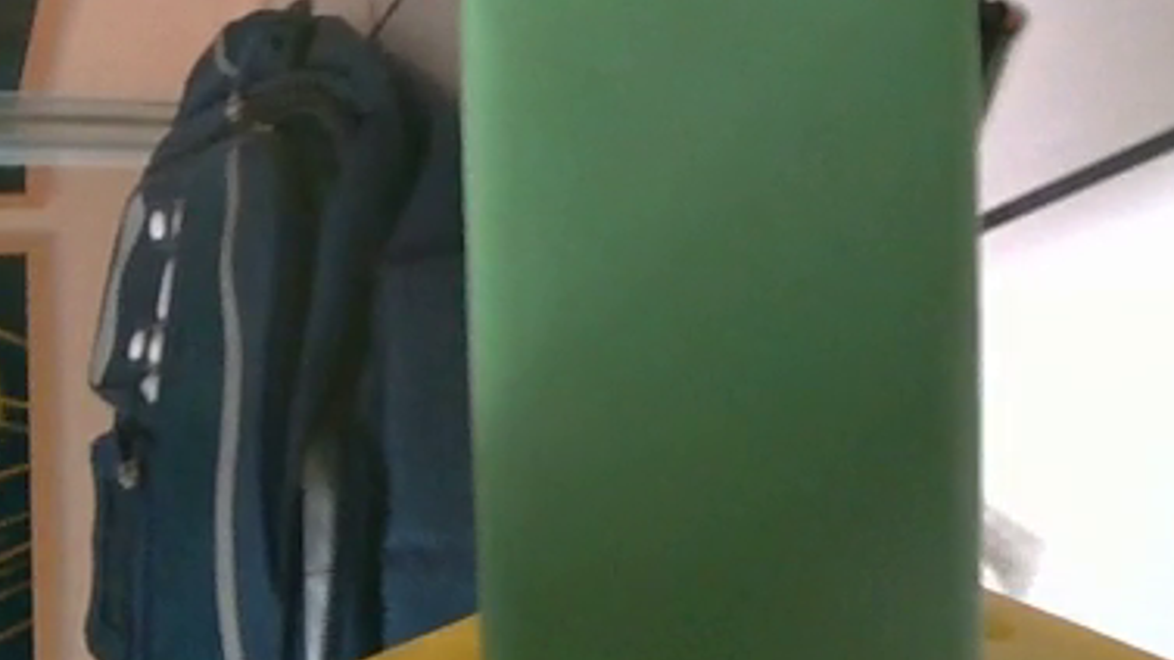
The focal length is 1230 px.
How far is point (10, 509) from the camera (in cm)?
82.1
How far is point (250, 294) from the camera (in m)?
0.453
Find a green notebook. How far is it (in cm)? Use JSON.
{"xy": [717, 32], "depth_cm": 5.2}
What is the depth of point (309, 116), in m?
0.467
